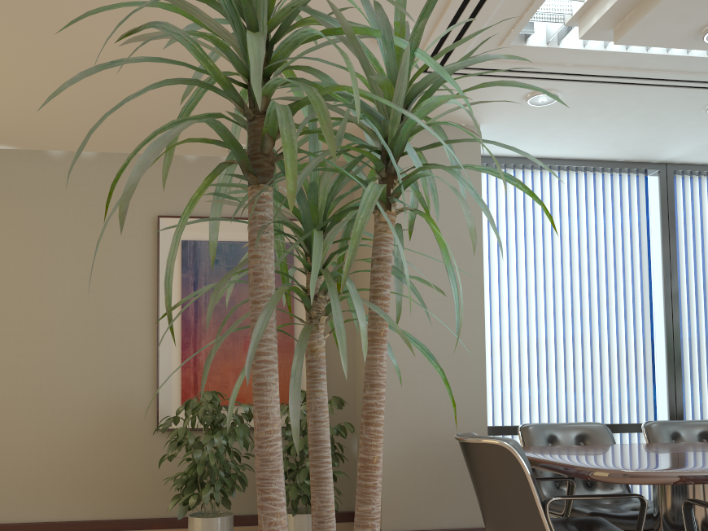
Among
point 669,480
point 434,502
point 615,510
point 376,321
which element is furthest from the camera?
point 434,502

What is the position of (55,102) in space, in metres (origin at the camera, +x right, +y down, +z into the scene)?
(-2.01, -1.09, 4.95)

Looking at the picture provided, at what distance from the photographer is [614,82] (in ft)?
15.9

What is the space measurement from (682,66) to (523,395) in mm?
2734

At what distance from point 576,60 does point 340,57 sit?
1.42 metres

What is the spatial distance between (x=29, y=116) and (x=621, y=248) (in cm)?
489

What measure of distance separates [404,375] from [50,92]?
3.04m

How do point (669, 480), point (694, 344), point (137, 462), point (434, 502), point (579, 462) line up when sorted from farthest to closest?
point (694, 344), point (137, 462), point (434, 502), point (579, 462), point (669, 480)

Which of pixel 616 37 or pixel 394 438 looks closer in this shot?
pixel 616 37

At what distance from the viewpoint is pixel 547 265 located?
625 centimetres

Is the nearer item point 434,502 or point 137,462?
point 434,502

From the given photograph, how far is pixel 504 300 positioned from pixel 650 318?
137 centimetres

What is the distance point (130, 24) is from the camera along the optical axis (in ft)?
13.1

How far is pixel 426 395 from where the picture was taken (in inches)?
201

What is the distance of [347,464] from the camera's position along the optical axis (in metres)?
5.82

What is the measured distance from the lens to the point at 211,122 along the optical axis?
3.73 feet

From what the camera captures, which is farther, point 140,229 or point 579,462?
point 140,229

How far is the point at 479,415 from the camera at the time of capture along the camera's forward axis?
5136mm

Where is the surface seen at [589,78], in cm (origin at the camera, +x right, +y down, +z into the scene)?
(149, -117, 476)

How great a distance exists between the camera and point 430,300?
5.23 m

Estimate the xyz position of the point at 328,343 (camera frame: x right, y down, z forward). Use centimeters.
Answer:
(-21, 65, 598)

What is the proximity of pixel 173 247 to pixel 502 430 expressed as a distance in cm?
496

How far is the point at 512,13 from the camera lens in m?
3.99
